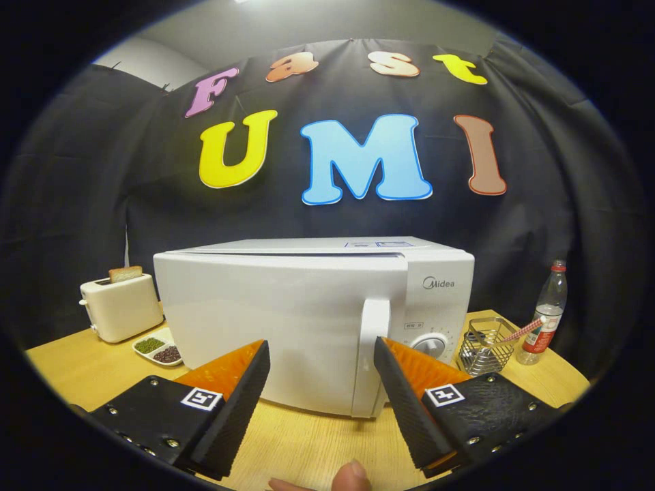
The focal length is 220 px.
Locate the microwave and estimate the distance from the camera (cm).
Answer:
[289, 321], 17.8 cm

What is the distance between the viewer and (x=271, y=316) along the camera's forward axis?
182 millimetres

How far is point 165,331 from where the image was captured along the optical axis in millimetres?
399

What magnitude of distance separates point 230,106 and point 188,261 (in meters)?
0.78

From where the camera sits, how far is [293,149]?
1.857 ft

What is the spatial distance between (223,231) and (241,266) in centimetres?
50.4

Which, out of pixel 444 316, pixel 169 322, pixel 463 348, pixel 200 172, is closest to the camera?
pixel 444 316

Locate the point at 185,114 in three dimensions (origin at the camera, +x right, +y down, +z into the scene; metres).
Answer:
(-0.603, -0.662, 0.654)

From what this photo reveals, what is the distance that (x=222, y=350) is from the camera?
8.34 inches

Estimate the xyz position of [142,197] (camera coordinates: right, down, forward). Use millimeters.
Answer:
(-746, -236, 658)

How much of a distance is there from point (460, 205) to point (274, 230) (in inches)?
19.57

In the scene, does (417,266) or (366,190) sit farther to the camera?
(366,190)

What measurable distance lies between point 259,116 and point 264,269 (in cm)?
67.3

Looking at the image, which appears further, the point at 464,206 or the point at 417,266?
the point at 464,206

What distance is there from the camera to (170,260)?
0.21 metres

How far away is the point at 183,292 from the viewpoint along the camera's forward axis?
0.695 feet

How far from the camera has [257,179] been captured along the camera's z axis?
23.22 inches

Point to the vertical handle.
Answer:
[366,352]

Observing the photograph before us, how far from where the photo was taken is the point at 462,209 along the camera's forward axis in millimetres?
496
